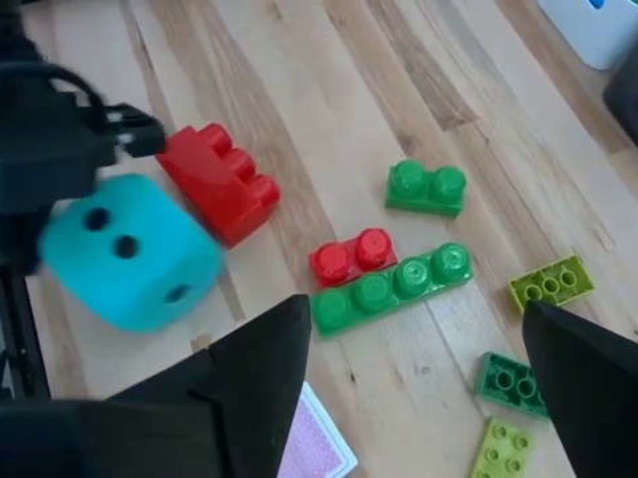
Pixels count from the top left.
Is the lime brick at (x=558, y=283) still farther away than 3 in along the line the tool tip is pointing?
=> Yes
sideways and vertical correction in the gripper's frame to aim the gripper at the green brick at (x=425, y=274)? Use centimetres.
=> Shift 2.4 cm to the right and 7.9 cm down.
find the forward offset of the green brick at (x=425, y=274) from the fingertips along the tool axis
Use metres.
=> Approx. 0.194 m.
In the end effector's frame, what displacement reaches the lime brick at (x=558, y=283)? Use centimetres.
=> Measured from the fingertips in the gripper's own frame, the lime brick at (x=558, y=283) lies 13.0 cm to the right, 9.3 cm down and 20.7 cm forward.
